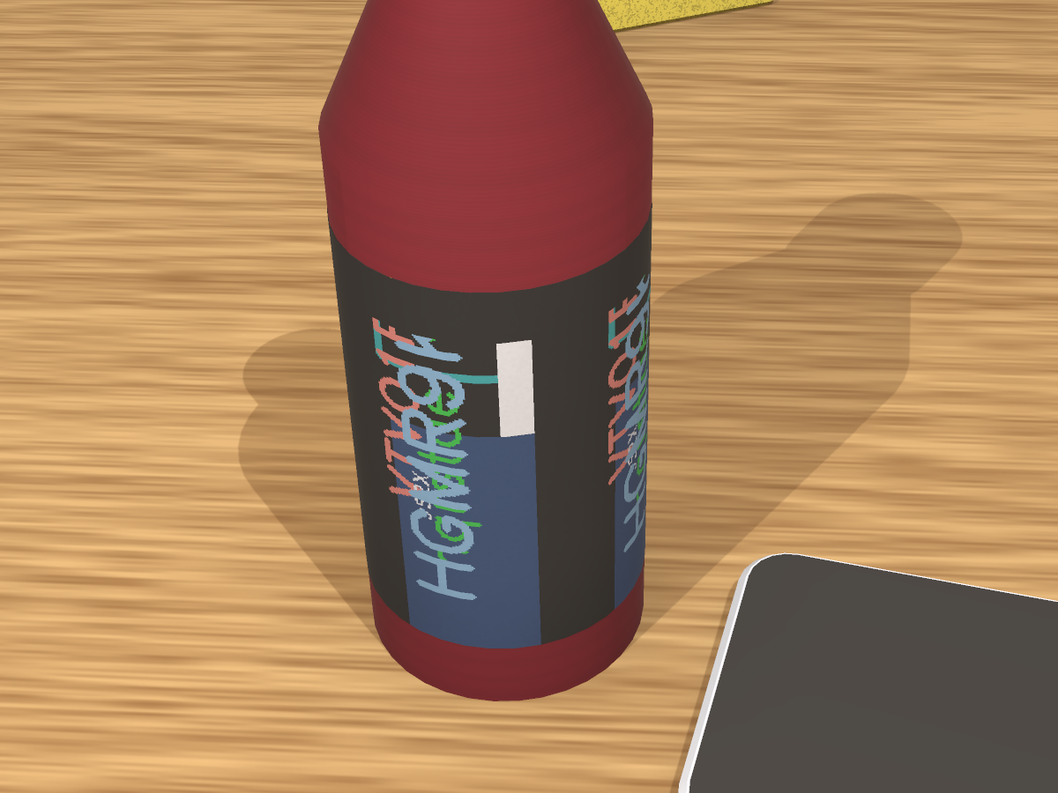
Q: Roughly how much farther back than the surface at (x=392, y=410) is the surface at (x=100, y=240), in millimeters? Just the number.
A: 169
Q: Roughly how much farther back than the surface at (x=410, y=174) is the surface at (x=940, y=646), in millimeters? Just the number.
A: 68
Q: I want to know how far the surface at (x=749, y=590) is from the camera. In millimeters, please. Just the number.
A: 362
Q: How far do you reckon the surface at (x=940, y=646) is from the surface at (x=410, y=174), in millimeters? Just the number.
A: 146
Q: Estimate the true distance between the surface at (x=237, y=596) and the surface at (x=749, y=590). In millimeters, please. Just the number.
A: 107
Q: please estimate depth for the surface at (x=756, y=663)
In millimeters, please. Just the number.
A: 346
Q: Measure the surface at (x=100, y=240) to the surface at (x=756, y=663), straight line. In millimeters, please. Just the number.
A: 229
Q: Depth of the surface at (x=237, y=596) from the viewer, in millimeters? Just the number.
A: 376
